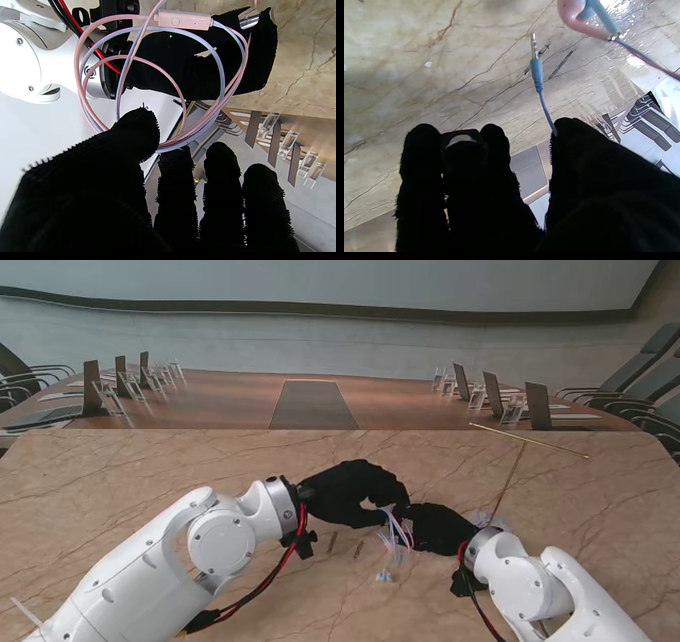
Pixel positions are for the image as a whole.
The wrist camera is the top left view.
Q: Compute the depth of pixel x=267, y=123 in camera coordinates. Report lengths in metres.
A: Around 0.622 metres.
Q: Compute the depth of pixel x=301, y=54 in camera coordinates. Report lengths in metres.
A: Around 0.295 metres.
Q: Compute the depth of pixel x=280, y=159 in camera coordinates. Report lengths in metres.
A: Around 0.520 metres.
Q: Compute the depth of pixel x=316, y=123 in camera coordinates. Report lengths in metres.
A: Around 0.473 metres.
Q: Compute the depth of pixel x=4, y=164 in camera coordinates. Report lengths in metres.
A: Around 0.845 metres.
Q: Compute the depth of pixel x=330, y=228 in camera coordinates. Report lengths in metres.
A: Around 0.354 metres.
